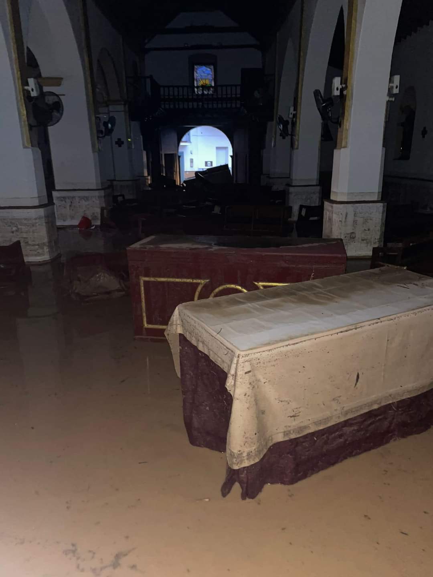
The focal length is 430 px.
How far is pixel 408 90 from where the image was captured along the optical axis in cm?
1192

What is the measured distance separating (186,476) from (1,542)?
954mm

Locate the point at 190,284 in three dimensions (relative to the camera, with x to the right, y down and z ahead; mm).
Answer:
(-240, -38, 3902)

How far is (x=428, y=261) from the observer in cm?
563

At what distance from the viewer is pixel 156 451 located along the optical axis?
8.73 feet

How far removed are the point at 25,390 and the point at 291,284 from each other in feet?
7.30

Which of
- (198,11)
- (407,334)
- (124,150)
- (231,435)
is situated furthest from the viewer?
(198,11)

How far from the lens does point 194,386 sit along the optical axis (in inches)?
104

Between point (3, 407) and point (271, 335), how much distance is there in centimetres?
218

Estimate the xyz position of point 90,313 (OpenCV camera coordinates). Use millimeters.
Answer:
(-1449, 284, 4926)

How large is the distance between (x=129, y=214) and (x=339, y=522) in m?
9.62

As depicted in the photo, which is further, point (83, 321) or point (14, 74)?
point (14, 74)

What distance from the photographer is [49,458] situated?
2.60 m

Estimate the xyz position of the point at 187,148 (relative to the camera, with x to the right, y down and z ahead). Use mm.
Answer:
(-1909, -9075, 27672)

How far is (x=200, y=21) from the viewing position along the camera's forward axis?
18.2 metres

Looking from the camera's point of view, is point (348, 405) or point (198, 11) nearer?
point (348, 405)

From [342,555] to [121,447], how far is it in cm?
141

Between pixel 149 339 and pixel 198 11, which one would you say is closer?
pixel 149 339

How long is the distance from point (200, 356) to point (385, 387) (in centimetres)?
108

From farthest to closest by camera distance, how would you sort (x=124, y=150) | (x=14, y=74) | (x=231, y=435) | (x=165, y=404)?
(x=124, y=150)
(x=14, y=74)
(x=165, y=404)
(x=231, y=435)

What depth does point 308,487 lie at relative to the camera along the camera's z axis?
2346mm

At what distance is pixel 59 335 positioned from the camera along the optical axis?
171 inches

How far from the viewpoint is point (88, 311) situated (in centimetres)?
498
